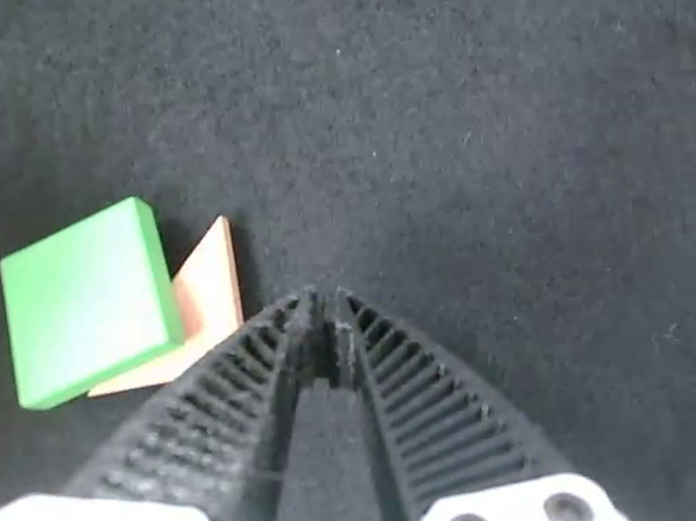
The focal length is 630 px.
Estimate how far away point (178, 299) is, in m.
0.14
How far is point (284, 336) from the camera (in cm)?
11.0
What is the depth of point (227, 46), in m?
0.16
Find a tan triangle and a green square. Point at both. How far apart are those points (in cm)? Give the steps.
Tan triangle: at (207, 288), depth: about 14.0 cm
Green square: at (89, 296), depth: about 13.3 cm
Offset across the image: about 2.3 cm
Depth offset = 14.0 - 13.3 = 0.7 cm
Distance = sqrt(offset across the image^2 + depth offset^2) = sqrt(2.3^2 + 0.7^2) = 2.4 cm
